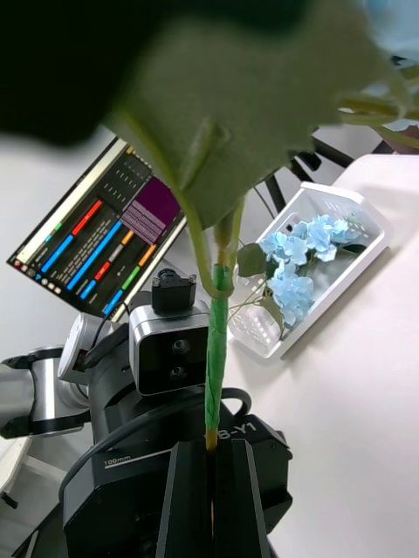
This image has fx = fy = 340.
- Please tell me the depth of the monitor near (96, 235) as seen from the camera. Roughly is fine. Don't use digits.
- One hundred eighty-eight centimetres.
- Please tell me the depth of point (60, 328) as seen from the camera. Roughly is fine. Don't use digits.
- Two hundred eighteen centimetres.
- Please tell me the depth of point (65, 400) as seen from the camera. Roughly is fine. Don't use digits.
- Forty-nine centimetres.
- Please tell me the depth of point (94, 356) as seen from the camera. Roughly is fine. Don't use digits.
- Twenty-nine centimetres.
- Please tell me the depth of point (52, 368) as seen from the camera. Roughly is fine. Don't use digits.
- Fifty centimetres.
